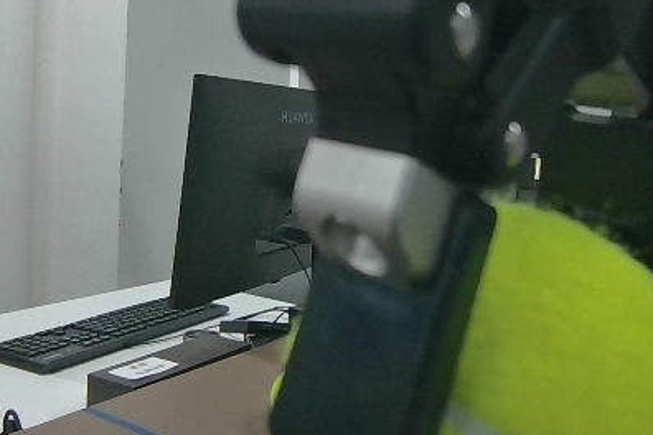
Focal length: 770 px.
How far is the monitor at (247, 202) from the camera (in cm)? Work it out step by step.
Actual span ≈ 31.1 cm
Edges: (239, 290), (260, 85)
Span in pixels = √((260 − 239)² + (290 − 85)²) = 206 px
Distance from the camera = focal length × actual span ÷ span in pixels = 770 × 31.1 ÷ 206 = 116.2 cm
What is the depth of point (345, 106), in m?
0.10
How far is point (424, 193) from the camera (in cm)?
9.5
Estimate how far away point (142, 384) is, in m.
0.93
